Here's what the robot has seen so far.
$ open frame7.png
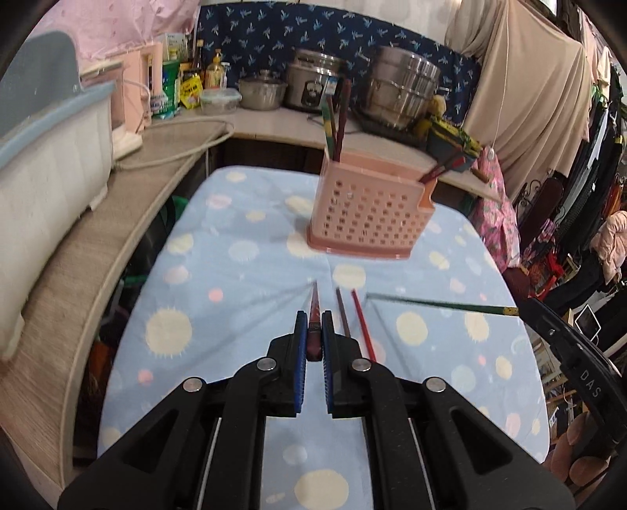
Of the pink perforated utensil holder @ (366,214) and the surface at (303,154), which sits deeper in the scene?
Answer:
The surface at (303,154) lies farther out.
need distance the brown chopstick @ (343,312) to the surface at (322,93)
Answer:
Roughly 82.3 centimeters.
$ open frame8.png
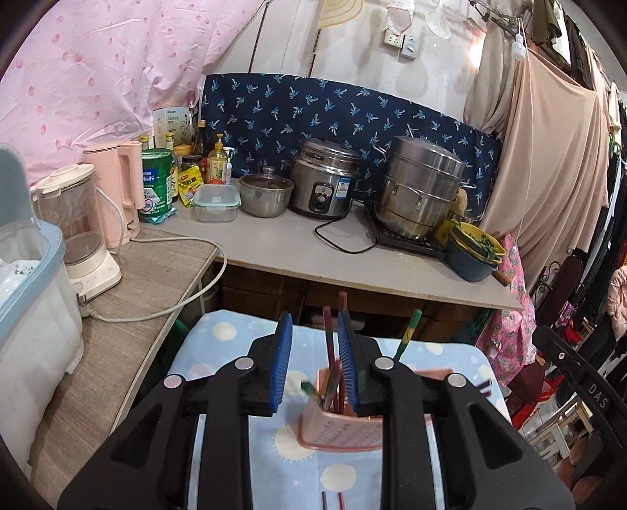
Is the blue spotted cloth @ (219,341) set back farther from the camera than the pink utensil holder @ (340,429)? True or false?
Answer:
true
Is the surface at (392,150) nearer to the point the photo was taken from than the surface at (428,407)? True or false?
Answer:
false
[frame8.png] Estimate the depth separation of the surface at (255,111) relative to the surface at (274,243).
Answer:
It's 23.7 centimeters deeper.
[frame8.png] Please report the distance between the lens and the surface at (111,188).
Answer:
Estimated at 36.8 centimeters.
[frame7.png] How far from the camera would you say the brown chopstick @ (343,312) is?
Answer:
It's about 30.7 centimeters away.
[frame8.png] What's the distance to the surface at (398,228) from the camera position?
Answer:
Close to 77.8 centimeters.
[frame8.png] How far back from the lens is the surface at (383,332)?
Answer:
Somewhere near 101.2 centimeters.
